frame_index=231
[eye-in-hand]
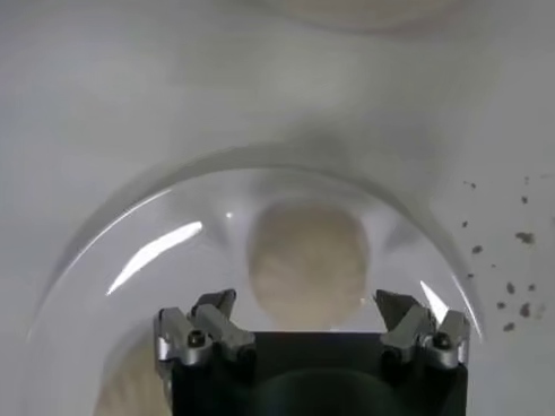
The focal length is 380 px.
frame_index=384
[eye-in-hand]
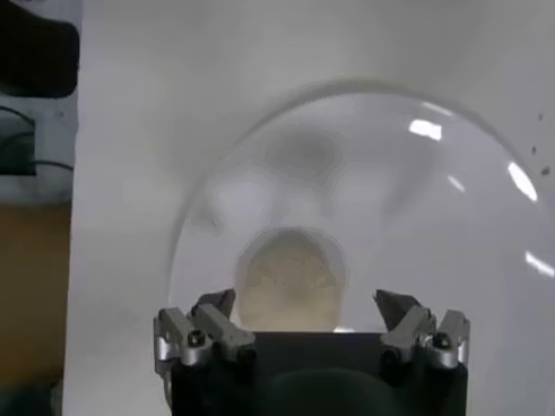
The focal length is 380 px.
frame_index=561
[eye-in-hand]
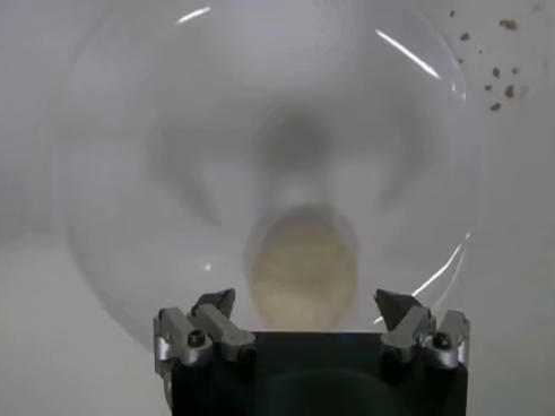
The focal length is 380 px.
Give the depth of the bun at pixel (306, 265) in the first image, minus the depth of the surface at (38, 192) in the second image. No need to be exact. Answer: -616 mm.
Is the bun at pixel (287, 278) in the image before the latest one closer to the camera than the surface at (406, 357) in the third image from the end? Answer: Nope.
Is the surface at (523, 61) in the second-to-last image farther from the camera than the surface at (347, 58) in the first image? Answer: Yep.
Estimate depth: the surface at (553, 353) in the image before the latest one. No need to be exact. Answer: About 307 mm.
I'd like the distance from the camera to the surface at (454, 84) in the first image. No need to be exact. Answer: About 292 mm.
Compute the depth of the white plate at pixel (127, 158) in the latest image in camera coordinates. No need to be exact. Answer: About 278 mm.
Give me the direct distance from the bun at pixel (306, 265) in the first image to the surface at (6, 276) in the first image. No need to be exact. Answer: About 207 mm.
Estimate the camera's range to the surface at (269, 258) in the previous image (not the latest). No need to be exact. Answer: About 294 mm.
